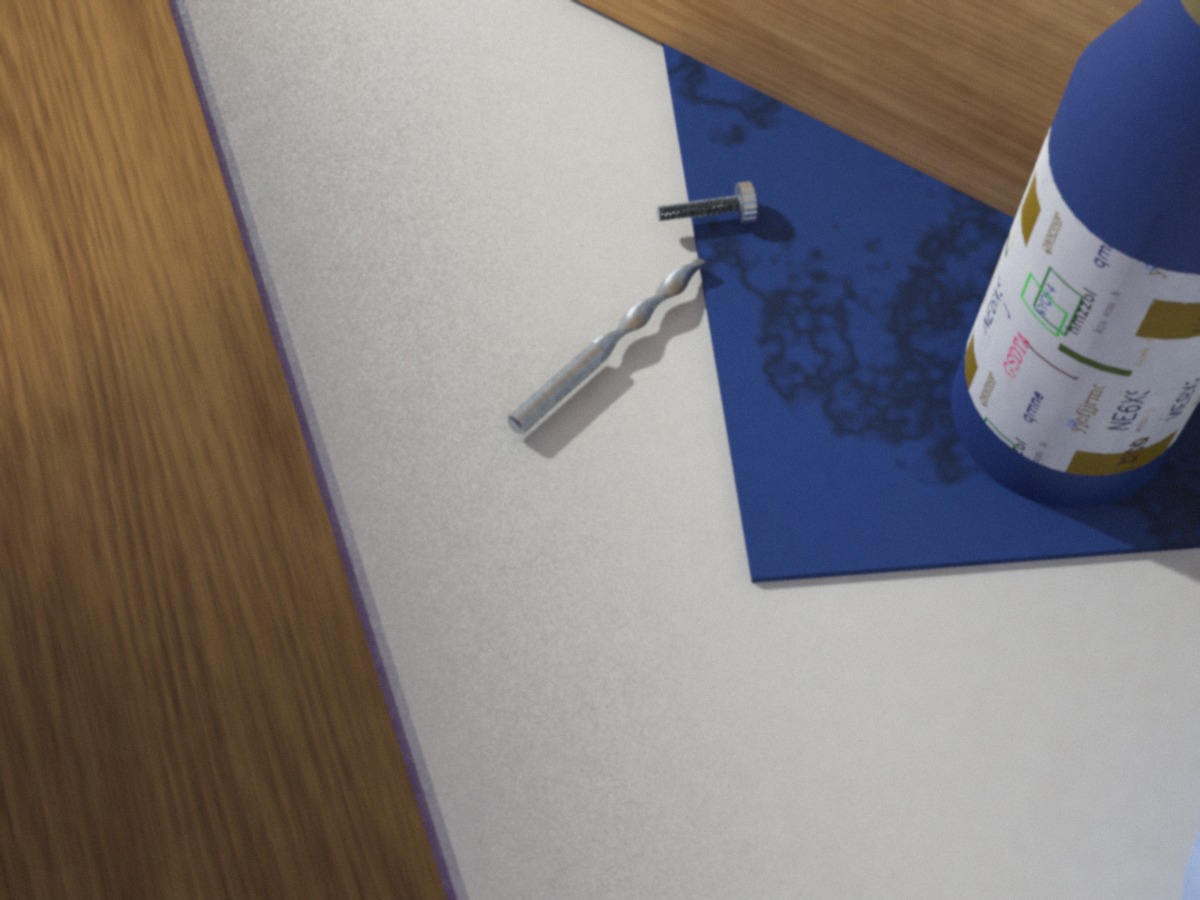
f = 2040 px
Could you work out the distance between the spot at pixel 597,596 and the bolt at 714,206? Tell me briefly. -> Looks like 101 mm.
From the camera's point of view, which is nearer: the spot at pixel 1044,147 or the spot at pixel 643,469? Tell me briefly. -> the spot at pixel 1044,147
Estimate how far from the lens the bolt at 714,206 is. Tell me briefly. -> About 473 mm.
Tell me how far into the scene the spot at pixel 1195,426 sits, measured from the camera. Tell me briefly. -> Around 457 mm.
